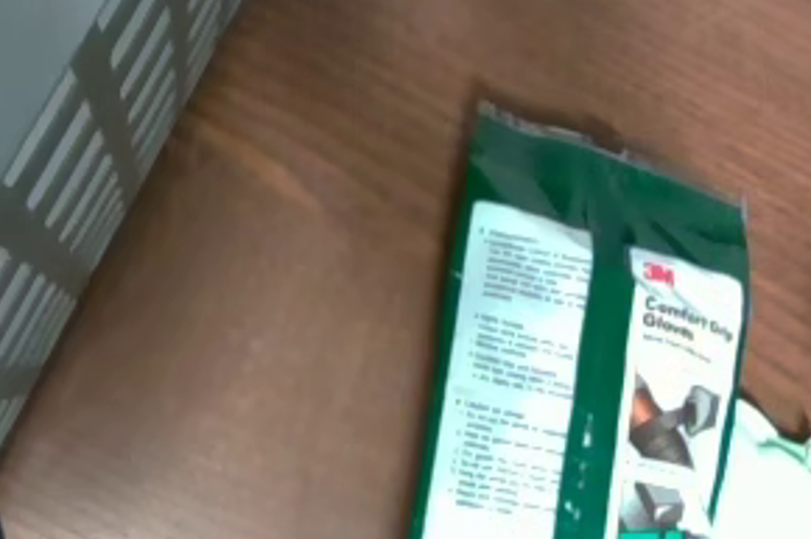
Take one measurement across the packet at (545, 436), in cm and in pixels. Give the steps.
Physical size ≈ 11.5 cm
Opposite edges: (433, 419), (723, 465)
Size in pixels = √((723 - 433)² + (465 - 419)²) = 294 px
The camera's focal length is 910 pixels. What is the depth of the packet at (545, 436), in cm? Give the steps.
Depth = focal length × physical size / size in pixels = 910 × 11.5 / 294 = 35.6 cm
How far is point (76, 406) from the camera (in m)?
0.363
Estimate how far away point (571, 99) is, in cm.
42.3
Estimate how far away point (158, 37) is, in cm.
25.0
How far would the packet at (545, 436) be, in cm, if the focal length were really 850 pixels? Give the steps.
Depth = focal length × physical size / size in pixels = 850 × 11.5 / 294 = 33.2 cm
